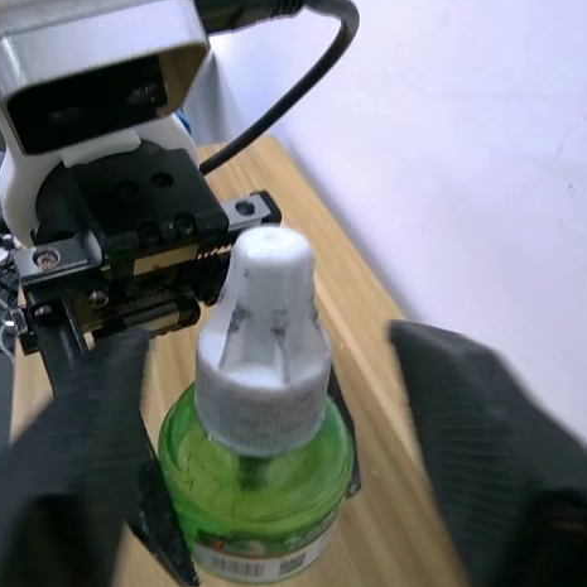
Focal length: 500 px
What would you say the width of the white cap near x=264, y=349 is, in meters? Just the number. 0.024
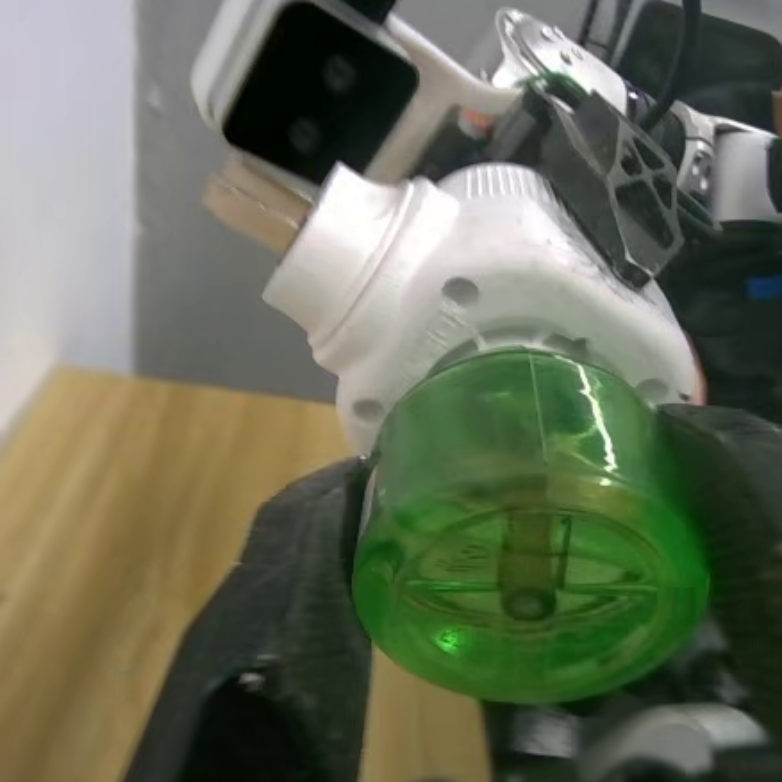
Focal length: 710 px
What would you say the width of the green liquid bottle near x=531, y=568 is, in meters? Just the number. 0.041
